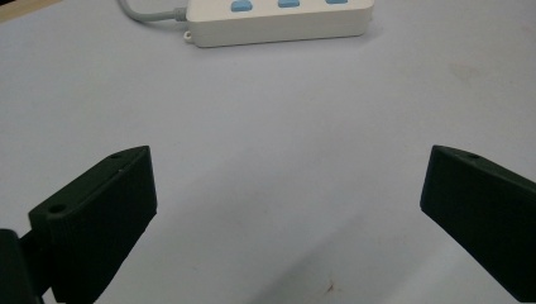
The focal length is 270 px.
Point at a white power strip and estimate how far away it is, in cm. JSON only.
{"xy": [228, 22], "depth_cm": 23.8}
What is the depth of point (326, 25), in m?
0.245
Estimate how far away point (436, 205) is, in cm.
8.7
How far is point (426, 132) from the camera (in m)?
0.193
